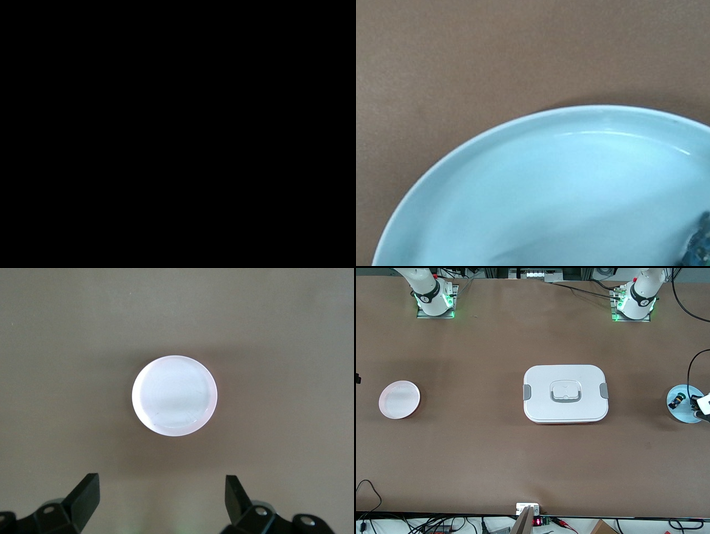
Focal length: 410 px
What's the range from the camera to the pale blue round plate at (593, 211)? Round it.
7 in.

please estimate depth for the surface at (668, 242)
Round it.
7 in.

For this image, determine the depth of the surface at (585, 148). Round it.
6 in.

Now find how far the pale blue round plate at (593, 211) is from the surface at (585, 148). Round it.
1 in.

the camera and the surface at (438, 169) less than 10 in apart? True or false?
True.

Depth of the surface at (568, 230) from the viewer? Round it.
7 in.

